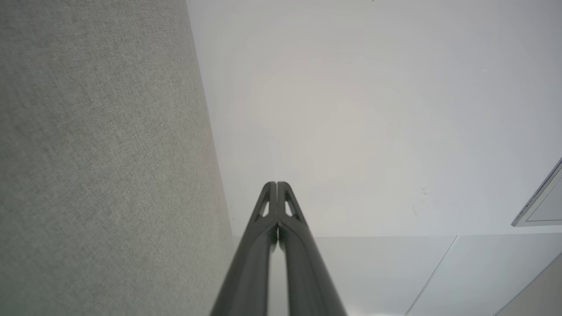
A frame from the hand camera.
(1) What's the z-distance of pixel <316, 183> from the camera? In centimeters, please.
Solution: 70.4 centimeters
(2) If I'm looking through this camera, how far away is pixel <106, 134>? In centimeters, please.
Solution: 15.9 centimeters
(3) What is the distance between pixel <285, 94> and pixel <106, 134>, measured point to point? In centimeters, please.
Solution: 45.9 centimeters
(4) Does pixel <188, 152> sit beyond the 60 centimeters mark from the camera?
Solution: no
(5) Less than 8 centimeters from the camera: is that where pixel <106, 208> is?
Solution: no
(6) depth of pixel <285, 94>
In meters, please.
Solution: 0.562 meters
